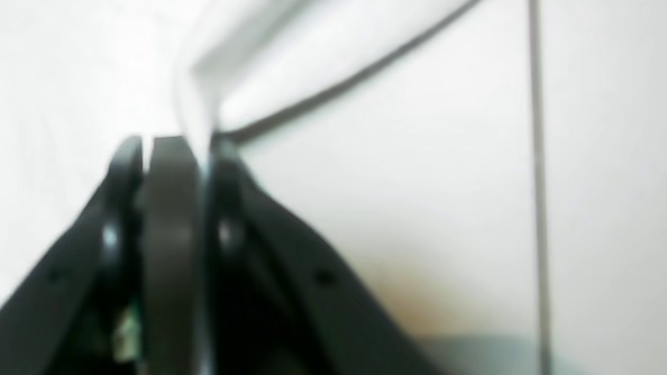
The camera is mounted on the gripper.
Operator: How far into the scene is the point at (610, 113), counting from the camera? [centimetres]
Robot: about 12.9 cm
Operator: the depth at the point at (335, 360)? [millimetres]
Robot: about 70 mm
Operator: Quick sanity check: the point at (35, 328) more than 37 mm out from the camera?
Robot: yes
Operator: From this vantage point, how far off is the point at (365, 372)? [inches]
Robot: about 2.7 in
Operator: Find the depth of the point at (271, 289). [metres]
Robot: about 0.085 m
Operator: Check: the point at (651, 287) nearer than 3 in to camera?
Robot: no
